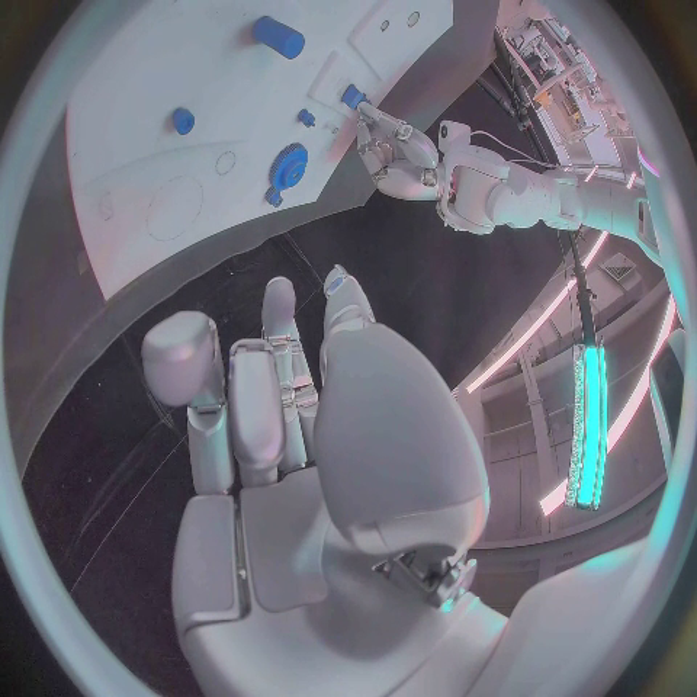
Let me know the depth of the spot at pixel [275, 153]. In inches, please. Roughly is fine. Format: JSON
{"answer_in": 8}
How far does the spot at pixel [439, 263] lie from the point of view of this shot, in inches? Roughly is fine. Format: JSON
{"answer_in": 32}
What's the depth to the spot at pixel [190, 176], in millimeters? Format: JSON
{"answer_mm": 124}
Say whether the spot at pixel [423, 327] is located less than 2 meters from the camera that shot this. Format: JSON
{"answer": true}
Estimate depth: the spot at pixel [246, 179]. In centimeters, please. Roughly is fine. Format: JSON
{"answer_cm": 19}
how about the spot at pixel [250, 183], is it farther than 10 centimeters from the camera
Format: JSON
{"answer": true}
